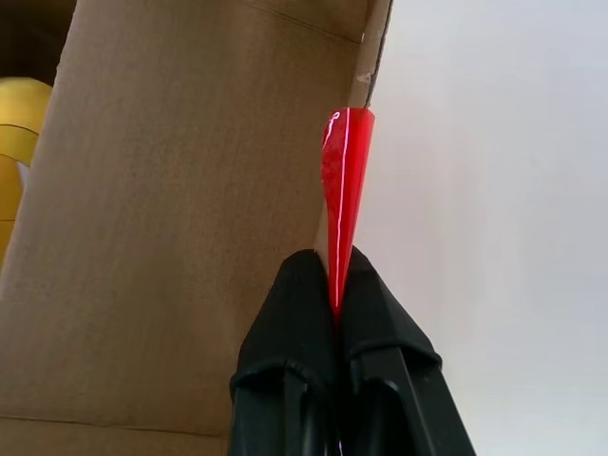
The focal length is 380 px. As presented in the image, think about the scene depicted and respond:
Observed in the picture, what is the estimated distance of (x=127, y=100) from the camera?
133 millimetres

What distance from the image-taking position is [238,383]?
0.199 ft

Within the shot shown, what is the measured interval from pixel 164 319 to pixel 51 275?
4.1 cm

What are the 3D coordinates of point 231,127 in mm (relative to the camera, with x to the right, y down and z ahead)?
(-27, -39, 147)

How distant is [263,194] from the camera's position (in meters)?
0.152

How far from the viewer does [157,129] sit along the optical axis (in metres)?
0.137

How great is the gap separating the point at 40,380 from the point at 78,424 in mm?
20

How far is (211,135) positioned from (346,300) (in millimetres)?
102

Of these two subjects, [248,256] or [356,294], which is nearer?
[356,294]

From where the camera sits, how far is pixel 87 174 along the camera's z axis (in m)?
0.129

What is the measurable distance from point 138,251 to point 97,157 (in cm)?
3.6

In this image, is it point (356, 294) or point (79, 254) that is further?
point (79, 254)

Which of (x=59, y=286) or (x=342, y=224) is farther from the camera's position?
(x=59, y=286)

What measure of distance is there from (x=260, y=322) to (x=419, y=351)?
0.026 metres

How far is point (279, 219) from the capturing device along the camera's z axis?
15.2 centimetres

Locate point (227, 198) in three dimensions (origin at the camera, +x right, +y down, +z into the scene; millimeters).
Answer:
(-28, -11, 148)

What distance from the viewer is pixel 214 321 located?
0.146 meters

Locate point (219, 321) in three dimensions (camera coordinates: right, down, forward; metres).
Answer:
(-0.031, 0.037, 0.146)

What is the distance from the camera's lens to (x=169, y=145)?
0.455 feet

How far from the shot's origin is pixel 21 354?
0.128m

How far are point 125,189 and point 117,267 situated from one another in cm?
2.8
